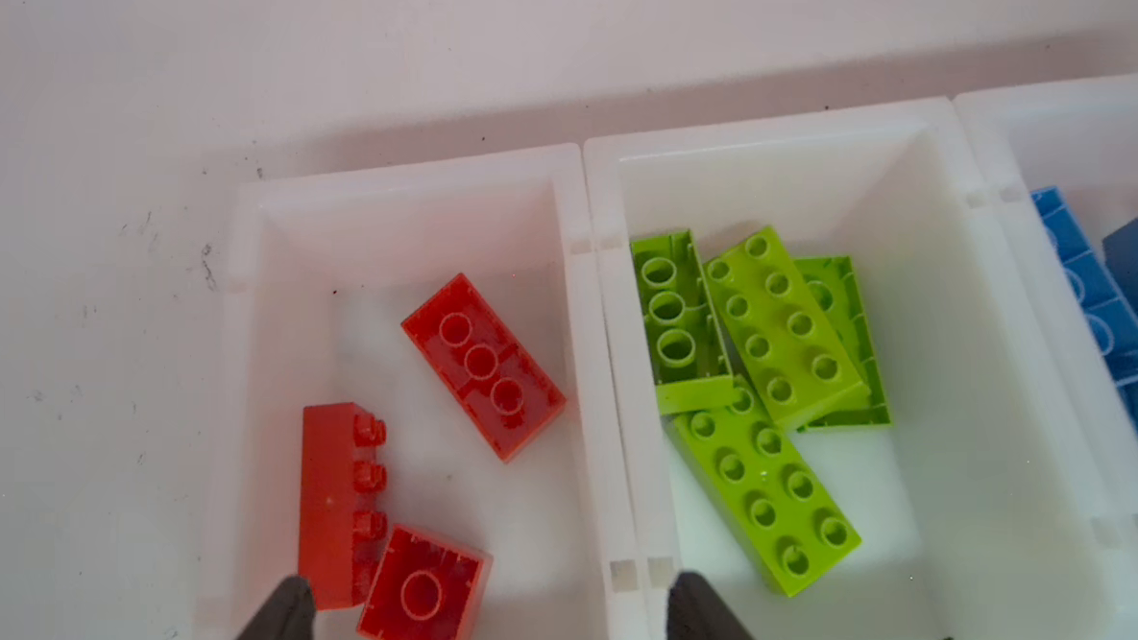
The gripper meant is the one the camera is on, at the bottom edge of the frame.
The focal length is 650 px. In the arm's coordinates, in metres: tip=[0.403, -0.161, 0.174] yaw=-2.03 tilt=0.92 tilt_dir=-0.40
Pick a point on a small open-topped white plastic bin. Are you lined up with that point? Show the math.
Small open-topped white plastic bin: pixel (347, 248)
Spot straight below the gripper: (518, 599)
Gap right in the image ≈ -0.062 m
Gap up in the image ≈ 0.114 m
Image right, in the arm's axes = (cos(yaw), sin(yaw)) = (cos(-2.03), sin(-2.03)) = (-0.443, -0.896)
Image up, in the arm's axes = (-sin(yaw), cos(yaw)) = (0.896, -0.443)
Move = gap right * image right + gap up * image up = -0.062 * (-0.443, -0.896) + 0.114 * (0.896, -0.443) = (0.130, 0.005) m
New position = tip + move = (0.403, -0.161) + (0.130, 0.005) = (0.533, -0.156) m
Length of the move = sqrt(0.130^2 + 0.005^2) = 0.130 m
Lined up (within 0.02 m)? 0.130 >= 0.02, so no
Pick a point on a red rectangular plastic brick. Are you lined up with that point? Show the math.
Red rectangular plastic brick: pixel (456, 328)
Spot straight below the gripper: (518, 599)
Gap right in the image ≈ -0.021 m
Gap up in the image ≈ 0.090 m
Image right, in the arm's axes = (cos(yaw), sin(yaw)) = (cos(-2.03), sin(-2.03)) = (-0.443, -0.896)
Image up, in the arm's axes = (-sin(yaw), cos(yaw)) = (0.896, -0.443)
Move = gap right * image right + gap up * image up = -0.021 * (-0.443, -0.896) + 0.090 * (0.896, -0.443) = (0.090, -0.021) m
New position = tip + move = (0.403, -0.161) + (0.090, -0.021) = (0.493, -0.182) m
Length of the move = sqrt(0.090^2 + (-0.021)^2) = 0.092 m
Lined up (within 0.02 m)? 0.092 >= 0.02, so no
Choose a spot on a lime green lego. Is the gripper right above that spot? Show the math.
Lime green lego: pixel (788, 525)
Spot straight below the gripper: (518, 599)
Gap right in the image ≈ 0.094 m
Gap up in the image ≈ 0.021 m
Image right, in the arm's axes = (cos(yaw), sin(yaw)) = (cos(-2.03), sin(-2.03)) = (-0.443, -0.896)
Image up, in the arm's axes = (-sin(yaw), cos(yaw)) = (0.896, -0.443)
Move = gap right * image right + gap up * image up = 0.094 * (-0.443, -0.896) + 0.021 * (0.896, -0.443) = (-0.023, -0.094) m
New position = tip + move = (0.403, -0.161) + (-0.023, -0.094) = (0.380, -0.255) m
Length of the move = sqrt((-0.023)^2 + (-0.094)^2) = 0.097 m
Lined up (within 0.02 m)? 0.097 >= 0.02, so no
